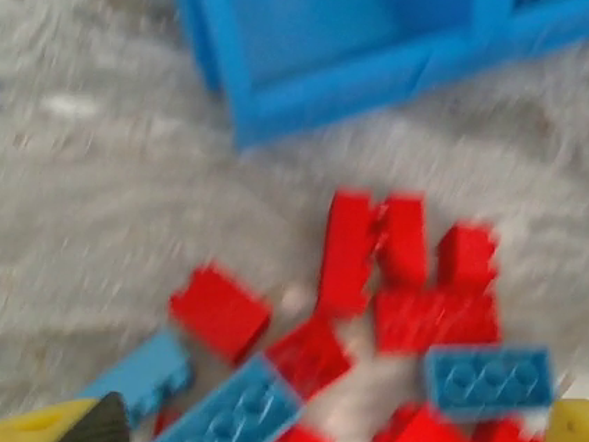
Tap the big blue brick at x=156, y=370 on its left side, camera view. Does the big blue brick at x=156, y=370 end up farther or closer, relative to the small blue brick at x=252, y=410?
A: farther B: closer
B
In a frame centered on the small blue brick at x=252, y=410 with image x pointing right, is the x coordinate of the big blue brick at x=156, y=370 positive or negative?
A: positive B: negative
B
